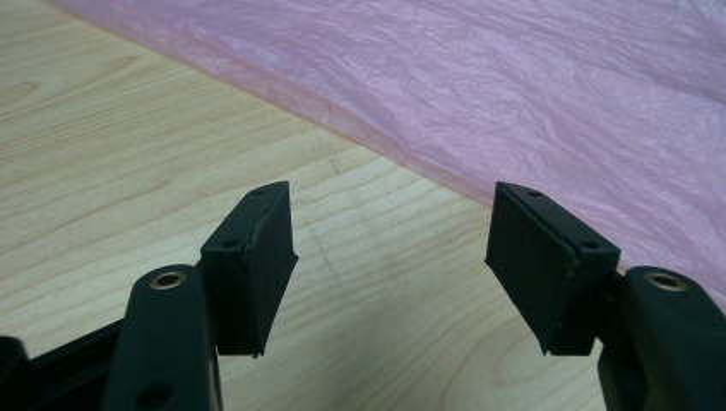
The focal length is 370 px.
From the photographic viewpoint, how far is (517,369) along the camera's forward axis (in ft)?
0.413

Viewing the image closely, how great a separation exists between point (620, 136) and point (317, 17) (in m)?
0.183

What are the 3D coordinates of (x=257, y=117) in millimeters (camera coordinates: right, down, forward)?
(-52, -44, 184)

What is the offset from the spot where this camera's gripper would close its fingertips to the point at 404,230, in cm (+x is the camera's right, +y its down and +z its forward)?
(0.7, 0.8, 4.1)

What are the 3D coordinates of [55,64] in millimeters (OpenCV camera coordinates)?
(-167, -77, 201)

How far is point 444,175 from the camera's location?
16.8cm

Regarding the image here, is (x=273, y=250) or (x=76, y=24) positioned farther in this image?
(x=76, y=24)

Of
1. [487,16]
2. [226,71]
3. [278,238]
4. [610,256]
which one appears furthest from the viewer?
[487,16]

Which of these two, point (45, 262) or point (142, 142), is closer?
point (45, 262)

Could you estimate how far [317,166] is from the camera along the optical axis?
0.169m

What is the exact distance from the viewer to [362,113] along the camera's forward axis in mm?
187

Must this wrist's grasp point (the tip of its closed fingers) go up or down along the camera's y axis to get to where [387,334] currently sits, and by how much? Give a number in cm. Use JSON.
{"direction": "down", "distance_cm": 4.3}

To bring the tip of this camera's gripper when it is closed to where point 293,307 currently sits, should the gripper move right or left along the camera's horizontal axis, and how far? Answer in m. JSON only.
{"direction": "left", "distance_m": 0.035}

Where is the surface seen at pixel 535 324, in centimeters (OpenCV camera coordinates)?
(3.9, 2.7, 8.4)

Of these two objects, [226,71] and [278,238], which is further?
[226,71]

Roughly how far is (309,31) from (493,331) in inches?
7.55

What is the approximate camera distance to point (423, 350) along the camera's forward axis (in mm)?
128

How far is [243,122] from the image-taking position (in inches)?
7.17

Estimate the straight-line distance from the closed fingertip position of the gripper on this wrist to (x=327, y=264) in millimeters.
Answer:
45

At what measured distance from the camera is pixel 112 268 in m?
0.141

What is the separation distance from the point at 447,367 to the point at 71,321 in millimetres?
133

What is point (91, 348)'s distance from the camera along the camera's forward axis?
62 millimetres

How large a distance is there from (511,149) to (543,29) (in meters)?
0.107

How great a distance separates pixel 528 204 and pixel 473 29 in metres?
0.178

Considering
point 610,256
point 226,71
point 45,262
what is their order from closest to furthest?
point 610,256, point 45,262, point 226,71

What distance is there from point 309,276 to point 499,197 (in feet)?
0.251

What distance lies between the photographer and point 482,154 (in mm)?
175
